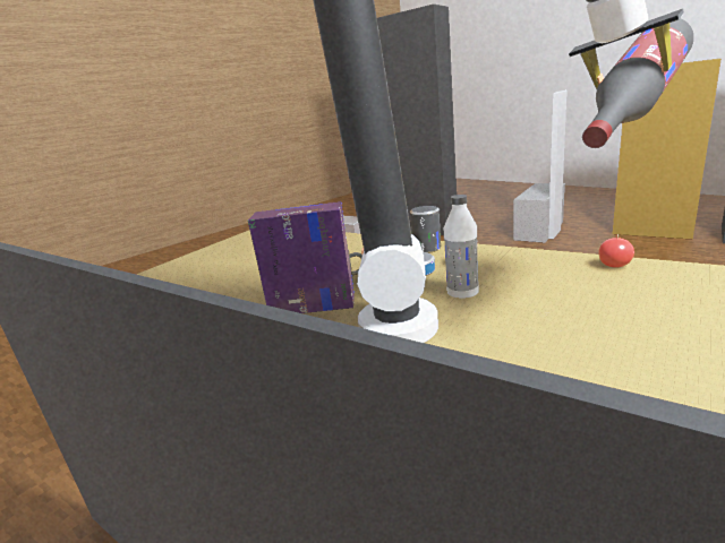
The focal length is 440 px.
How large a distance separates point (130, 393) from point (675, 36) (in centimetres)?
97.4

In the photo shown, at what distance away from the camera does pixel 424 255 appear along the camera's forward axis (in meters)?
1.047

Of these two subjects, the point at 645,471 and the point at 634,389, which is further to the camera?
the point at 634,389

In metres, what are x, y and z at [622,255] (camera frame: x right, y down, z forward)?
(0.528, -0.033, 0.903)

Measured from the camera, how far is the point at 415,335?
2.410 feet

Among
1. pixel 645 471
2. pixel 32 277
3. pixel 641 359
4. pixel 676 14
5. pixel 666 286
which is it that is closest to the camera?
pixel 645 471

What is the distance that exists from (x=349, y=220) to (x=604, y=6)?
2.216 meters

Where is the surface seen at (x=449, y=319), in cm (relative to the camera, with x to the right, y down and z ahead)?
(15.9, 8.8, 81.7)

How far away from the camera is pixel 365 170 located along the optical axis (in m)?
0.664

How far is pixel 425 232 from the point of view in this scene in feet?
3.715

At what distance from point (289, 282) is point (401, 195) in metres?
0.317

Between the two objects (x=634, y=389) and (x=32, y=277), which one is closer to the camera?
(x=634, y=389)

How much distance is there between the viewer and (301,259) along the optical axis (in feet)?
2.856

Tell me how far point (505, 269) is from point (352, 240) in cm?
49.9

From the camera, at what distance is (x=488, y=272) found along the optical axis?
3.269 feet

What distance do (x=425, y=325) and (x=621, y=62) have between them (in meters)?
0.471

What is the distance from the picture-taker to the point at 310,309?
35.84 inches

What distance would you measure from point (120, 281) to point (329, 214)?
0.383 metres

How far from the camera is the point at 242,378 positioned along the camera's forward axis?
48.0 cm

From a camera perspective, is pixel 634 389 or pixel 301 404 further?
pixel 634 389

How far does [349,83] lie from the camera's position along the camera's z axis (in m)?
0.620

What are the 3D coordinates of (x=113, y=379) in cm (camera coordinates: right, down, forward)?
(-40.6, 17.7, 72.6)

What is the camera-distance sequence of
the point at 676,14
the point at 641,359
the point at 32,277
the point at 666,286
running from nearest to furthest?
the point at 676,14, the point at 641,359, the point at 32,277, the point at 666,286
